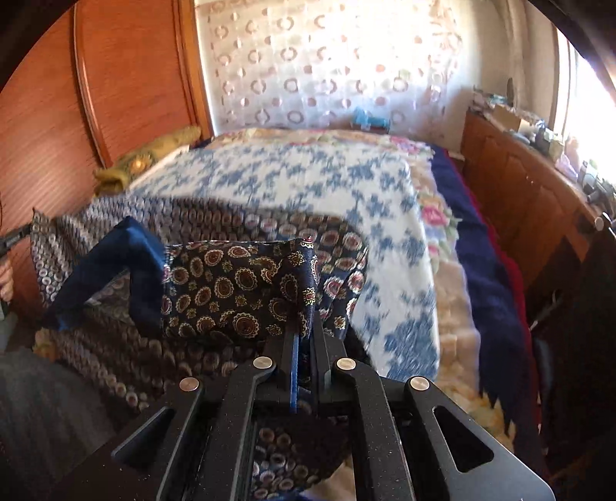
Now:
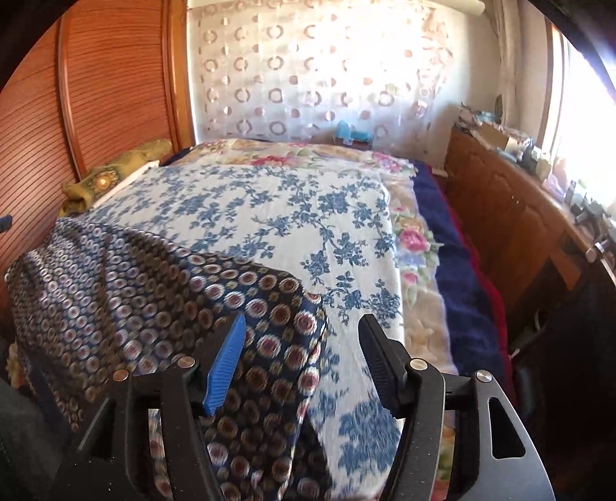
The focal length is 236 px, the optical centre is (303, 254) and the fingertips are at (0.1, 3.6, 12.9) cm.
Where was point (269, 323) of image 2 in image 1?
[320, 244]
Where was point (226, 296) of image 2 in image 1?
[280, 228]
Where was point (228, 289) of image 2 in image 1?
[281, 224]
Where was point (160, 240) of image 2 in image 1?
[211, 200]
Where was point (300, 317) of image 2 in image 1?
[348, 238]
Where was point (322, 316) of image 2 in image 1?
[365, 242]
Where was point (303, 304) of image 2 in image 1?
[349, 229]
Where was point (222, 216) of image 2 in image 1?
[262, 185]
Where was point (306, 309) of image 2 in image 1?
[352, 232]
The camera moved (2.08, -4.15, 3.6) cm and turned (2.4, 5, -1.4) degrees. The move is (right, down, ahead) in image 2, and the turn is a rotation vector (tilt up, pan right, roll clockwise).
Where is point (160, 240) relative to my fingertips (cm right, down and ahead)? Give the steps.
In image 1: (211, 200)
Lens distortion: too large to triangulate
Depth by eye ≈ 22.4 cm
Right of the camera ≈ -15.6 cm
Down from the camera ≈ -1.6 cm
Offset = (right, down, depth) − fingertips = (-15.6, -1.6, 22.4) − (0.1, 3.6, 12.9) = (-15.7, -5.2, 9.5) cm
If I closed now, would that point be between the fingertips? no
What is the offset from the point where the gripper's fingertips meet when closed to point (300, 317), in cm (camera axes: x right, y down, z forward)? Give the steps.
In image 1: (348, 238)
Lens distortion: small
Without the rotation = (348, 238) rotated by (-2.4, -5, 1.4) degrees = (327, 249)
Disparity in y = 249 − 317 = -68 px
Pixels from centre = 249 − 254 = -5 px
Depth = (focal length × move down − pixels from centre × move ahead) / disparity = (236 × (-4.15) − (-5) × 3.6) / (-68) = (-979.4 − (-18)) / (-68) = -961.4 / (-68) = 14.1 cm
Right of the camera = (x − centre x) × depth / focal length = (300 − 303) × 14.1 / 236 = -0.2 cm
Down from the camera = (y − centre y) × depth / focal length = (317 − 254) × 14.1 / 236 = 3.8 cm
Offset = (right, down, depth) − fingertips = (-0.2, 3.8, 14.1) − (0.1, 3.6, 12.9) = (-0.3, 0.2, 1.2) cm
If I closed now, would that point be between the fingertips? maybe
